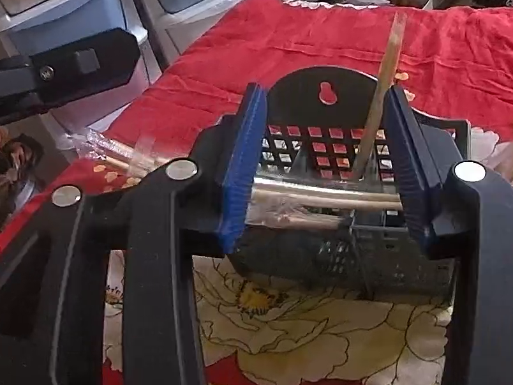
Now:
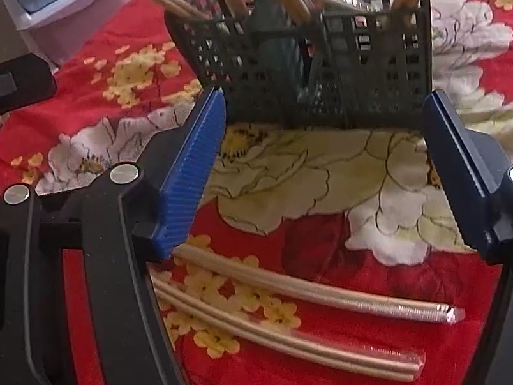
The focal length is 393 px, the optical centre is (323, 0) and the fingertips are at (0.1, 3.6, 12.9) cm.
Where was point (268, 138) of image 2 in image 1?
[288, 301]
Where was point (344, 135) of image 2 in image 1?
[366, 306]
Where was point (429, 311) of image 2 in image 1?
out of view
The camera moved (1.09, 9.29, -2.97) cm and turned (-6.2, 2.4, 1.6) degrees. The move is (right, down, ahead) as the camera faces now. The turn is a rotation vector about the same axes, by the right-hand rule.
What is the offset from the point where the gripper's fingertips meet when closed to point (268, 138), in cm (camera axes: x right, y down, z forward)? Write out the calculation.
In image 1: (288, 301)
Lens distortion: too large to triangulate
Depth ≈ 27.1 cm
Right of the camera ≈ -4.0 cm
Down from the camera ≈ 10.1 cm
Offset = (right, down, depth) - fingertips = (-4.0, 10.1, 27.1) - (0.1, 3.6, 12.9) = (-4.1, 6.5, 14.2) cm
Between the fingers? no
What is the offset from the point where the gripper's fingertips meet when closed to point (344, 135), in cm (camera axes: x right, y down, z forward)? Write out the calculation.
In image 1: (366, 306)
Lens distortion: too large to triangulate
Depth ≈ 26.2 cm
Right of the camera ≈ 1.5 cm
Down from the camera ≈ 9.4 cm
Offset = (right, down, depth) - fingertips = (1.5, 9.4, 26.2) - (0.1, 3.6, 12.9) = (1.4, 5.8, 13.3) cm
Between the fingers? no
